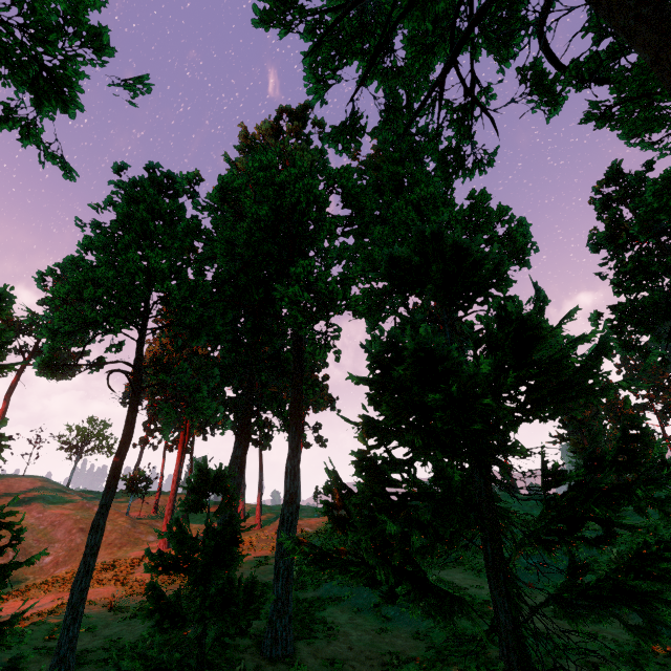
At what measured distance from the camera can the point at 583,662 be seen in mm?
11391

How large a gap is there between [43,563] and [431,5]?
153ft

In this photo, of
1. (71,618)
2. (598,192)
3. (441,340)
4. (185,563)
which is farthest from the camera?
(598,192)

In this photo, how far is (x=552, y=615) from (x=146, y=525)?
4064cm

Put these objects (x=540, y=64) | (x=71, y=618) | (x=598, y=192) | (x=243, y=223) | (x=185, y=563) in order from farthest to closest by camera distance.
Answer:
1. (x=598, y=192)
2. (x=243, y=223)
3. (x=71, y=618)
4. (x=540, y=64)
5. (x=185, y=563)

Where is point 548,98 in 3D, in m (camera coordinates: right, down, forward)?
(7.61, -8.47, 11.97)

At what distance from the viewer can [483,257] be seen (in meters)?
6.34

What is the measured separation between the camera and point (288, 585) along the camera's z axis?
12508 millimetres

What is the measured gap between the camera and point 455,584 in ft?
63.4

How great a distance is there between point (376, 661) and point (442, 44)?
848 inches

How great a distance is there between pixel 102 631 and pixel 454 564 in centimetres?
2086

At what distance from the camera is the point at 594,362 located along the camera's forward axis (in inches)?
211

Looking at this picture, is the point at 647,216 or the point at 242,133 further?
the point at 242,133

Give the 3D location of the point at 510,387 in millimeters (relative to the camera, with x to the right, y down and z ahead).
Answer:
(2581, 767, 4961)

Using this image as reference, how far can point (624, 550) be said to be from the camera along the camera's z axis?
72.0 ft

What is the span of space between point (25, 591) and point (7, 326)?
3835 cm

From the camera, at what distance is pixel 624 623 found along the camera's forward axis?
498cm

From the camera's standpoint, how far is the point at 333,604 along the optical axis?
16.9 metres

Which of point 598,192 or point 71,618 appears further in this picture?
point 598,192

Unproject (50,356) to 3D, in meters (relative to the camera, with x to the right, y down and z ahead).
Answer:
(-12.67, 0.96, 14.94)

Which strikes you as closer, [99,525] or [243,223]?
[99,525]

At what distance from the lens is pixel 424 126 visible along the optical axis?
41.9 feet

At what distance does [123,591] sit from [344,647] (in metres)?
17.4
